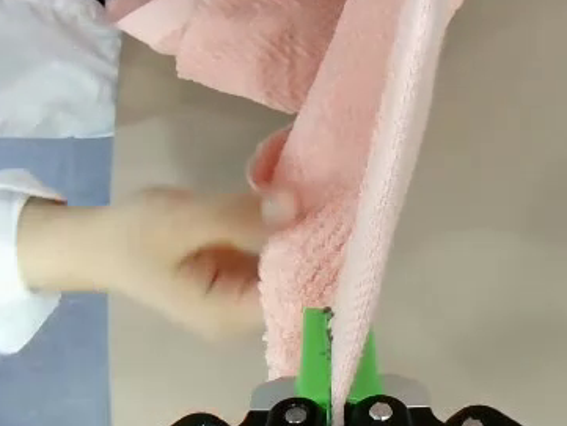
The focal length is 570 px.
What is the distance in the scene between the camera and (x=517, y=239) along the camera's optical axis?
1.600ft

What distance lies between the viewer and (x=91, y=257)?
32.4 cm

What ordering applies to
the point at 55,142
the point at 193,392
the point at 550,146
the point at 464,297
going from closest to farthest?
the point at 550,146
the point at 464,297
the point at 193,392
the point at 55,142

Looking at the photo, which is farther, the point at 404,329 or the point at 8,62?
the point at 404,329

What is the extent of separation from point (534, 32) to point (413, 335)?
0.309 metres

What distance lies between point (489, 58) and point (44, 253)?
0.387 metres

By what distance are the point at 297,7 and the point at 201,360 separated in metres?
0.400

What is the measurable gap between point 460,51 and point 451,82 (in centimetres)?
3.0

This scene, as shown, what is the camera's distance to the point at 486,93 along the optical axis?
0.472 meters

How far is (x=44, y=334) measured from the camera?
1993mm

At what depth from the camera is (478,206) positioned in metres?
0.495

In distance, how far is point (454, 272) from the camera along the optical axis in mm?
515

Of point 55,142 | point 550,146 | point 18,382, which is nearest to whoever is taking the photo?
point 550,146

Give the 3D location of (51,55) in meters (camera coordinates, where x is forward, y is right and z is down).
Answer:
(0.514, -0.230, -0.150)

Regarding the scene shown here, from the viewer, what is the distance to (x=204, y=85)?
56.9 cm

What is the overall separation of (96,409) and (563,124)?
1.968 meters

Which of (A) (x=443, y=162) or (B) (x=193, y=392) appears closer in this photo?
(A) (x=443, y=162)

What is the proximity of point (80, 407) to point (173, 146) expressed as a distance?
1.759 metres

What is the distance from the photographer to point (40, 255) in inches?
13.03

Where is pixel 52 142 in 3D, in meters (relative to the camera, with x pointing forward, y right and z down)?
(1.791, -0.774, -0.227)

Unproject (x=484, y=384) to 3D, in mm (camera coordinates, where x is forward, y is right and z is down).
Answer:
(527, 197, 173)

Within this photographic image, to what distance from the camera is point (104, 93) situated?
0.599 m

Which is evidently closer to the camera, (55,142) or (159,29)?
(159,29)
